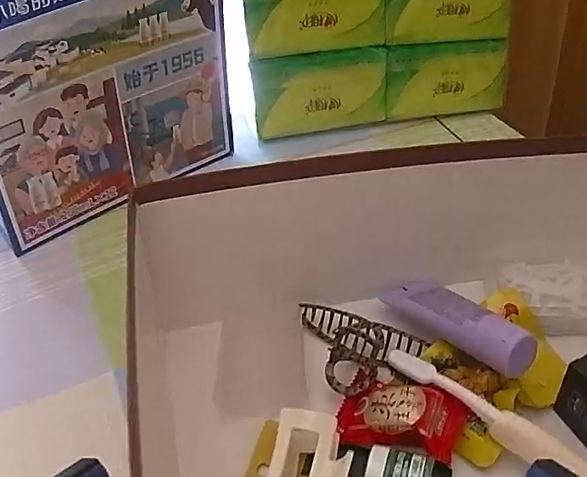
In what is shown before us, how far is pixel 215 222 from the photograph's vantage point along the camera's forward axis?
0.371m

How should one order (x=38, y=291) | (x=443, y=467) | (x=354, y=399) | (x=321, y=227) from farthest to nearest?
(x=38, y=291) → (x=321, y=227) → (x=354, y=399) → (x=443, y=467)

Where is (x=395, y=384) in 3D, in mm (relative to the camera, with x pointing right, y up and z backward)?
(59, -84, -354)

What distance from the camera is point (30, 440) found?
1.156ft

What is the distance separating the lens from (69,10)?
0.418 m

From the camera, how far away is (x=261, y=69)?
566mm

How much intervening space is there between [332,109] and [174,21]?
0.186 metres

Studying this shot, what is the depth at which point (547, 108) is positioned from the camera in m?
0.892

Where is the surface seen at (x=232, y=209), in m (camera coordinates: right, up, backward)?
(-0.036, 0.017, -0.368)

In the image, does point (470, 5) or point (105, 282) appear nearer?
point (105, 282)

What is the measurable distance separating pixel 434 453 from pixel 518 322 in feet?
0.377

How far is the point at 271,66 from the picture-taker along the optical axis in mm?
566

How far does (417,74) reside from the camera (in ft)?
1.964

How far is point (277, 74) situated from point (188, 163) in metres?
0.115

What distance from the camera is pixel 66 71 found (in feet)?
1.446

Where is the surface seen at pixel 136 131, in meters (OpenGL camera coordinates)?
(-0.130, 0.091, -0.510)

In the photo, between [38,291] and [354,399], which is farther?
[38,291]

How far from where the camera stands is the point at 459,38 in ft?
1.917

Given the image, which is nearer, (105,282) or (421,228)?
(421,228)

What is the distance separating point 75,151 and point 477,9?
0.392 meters

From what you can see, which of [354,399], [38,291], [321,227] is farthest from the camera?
[38,291]

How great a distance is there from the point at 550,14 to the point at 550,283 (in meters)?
0.540

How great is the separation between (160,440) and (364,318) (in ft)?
0.587
